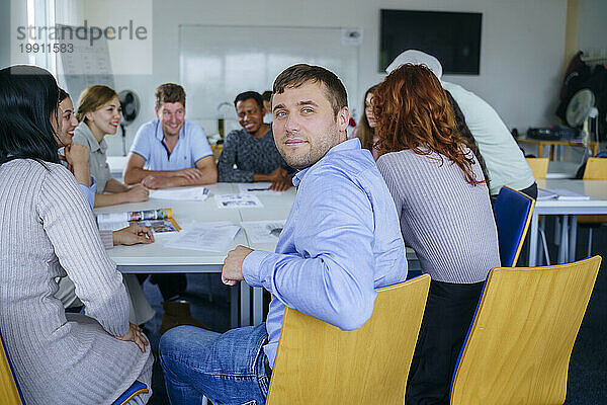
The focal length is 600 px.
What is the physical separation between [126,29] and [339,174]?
21.4 ft

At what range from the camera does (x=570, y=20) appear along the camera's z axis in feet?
26.2

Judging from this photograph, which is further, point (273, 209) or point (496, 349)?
point (273, 209)

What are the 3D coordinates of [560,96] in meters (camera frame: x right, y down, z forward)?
(3.38, -1.39, 7.88)

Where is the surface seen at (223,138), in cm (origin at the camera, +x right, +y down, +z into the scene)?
(-90, -72, 675)

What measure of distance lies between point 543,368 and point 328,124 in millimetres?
833

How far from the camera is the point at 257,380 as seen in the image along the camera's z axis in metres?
1.41

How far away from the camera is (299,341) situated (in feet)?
3.84

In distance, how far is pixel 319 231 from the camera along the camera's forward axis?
1140 millimetres

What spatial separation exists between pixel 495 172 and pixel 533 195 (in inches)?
8.3

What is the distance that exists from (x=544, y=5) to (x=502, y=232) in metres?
6.64

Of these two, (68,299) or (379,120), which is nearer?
(379,120)

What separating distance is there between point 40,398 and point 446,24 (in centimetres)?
709

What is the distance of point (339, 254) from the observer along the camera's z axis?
1100 millimetres

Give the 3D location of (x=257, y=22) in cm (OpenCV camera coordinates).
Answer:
(-55, -216, 723)

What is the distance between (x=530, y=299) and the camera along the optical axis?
1.41 metres

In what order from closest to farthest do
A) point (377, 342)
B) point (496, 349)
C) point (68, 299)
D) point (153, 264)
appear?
point (377, 342), point (496, 349), point (153, 264), point (68, 299)

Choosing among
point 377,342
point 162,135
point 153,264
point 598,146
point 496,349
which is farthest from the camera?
point 598,146

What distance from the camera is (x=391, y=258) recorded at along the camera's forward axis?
133 centimetres

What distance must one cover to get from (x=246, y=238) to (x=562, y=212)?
161cm

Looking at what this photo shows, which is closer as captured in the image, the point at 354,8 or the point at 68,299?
the point at 68,299

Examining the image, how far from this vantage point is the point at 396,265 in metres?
1.35

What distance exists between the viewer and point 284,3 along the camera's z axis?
7.23 metres
